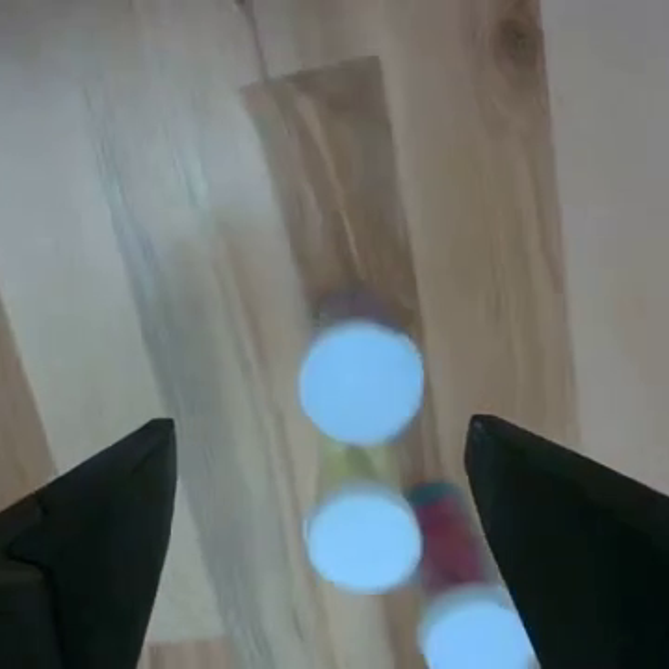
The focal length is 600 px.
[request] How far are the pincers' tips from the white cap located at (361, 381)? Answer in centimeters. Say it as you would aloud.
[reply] Two centimetres.
